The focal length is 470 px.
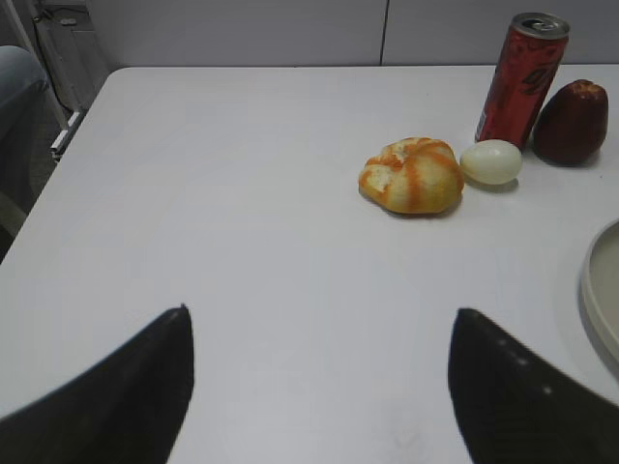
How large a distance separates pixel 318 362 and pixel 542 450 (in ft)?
0.98

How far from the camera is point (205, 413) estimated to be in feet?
1.11

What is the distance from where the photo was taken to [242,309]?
399 millimetres

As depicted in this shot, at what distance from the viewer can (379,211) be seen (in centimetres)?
48.5

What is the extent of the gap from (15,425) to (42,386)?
0.33 meters

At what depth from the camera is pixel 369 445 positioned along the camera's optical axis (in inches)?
12.69

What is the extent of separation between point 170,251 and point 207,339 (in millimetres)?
104

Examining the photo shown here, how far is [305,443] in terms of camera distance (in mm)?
323

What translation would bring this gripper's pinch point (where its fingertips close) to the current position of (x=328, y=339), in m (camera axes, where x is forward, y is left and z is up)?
(0.259, -0.010, -0.064)

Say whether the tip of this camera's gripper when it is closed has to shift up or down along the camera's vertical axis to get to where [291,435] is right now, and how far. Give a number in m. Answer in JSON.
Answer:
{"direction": "down", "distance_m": 0.116}

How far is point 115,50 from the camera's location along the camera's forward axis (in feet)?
2.21

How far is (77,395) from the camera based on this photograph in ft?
0.26

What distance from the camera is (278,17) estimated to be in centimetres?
64.3

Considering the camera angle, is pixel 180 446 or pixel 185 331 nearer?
pixel 185 331

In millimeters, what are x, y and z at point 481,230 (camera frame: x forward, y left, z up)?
(467, -165, -12)

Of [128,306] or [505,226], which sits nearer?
[128,306]

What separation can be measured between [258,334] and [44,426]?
0.32m

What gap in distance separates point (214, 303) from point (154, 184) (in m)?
0.18

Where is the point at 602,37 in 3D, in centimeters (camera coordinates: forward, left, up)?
(67.6, -40.9, 25.6)

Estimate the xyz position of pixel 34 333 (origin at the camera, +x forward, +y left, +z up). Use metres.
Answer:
(0.382, 0.222, -0.092)

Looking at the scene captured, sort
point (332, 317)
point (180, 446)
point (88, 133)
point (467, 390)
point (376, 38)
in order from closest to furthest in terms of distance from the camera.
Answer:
point (467, 390) < point (180, 446) < point (332, 317) < point (88, 133) < point (376, 38)

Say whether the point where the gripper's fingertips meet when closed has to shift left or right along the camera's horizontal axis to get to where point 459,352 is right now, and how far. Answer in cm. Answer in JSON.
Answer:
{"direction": "right", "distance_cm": 3.2}

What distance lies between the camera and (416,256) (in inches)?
17.39

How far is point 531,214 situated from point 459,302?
0.475 feet

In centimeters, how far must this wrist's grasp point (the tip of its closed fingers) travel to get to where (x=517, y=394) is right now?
4.9

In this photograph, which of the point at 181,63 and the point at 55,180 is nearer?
the point at 55,180

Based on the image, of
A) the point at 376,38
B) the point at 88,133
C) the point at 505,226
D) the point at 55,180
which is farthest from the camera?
the point at 376,38
